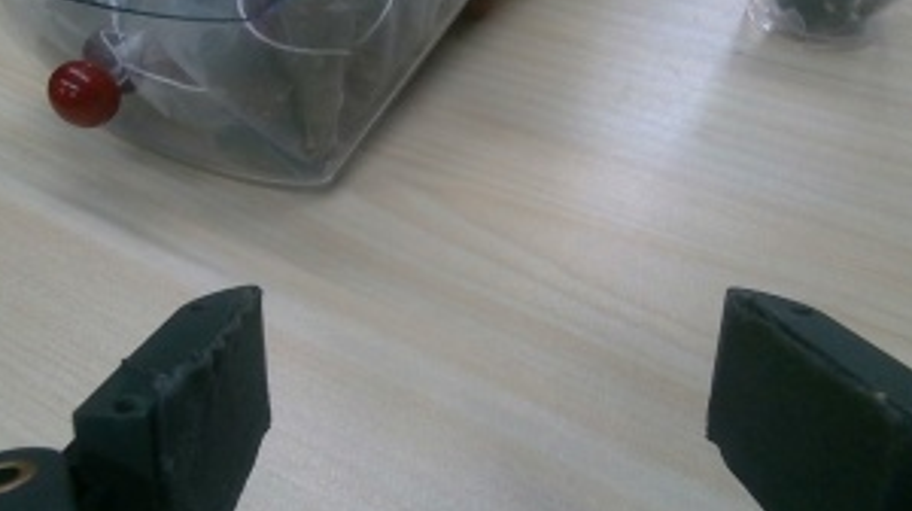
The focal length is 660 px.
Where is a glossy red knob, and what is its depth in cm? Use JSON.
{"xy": [80, 83], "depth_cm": 17.0}
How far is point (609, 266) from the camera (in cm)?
17.4
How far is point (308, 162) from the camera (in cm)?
18.0
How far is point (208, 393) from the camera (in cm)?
7.6
